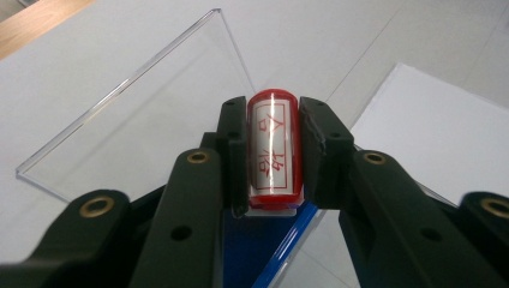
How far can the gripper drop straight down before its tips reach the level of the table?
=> about 10.0 centimetres
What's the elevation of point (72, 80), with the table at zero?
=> about 0.0 centimetres
